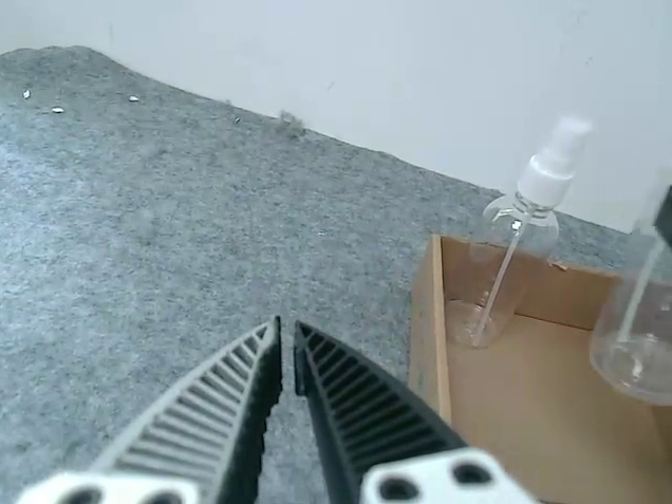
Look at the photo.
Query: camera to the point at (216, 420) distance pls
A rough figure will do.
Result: 9 cm
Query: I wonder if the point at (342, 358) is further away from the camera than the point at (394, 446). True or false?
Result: true
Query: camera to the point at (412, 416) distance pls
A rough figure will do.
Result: 9 cm
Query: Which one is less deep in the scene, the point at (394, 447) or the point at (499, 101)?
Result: the point at (394, 447)
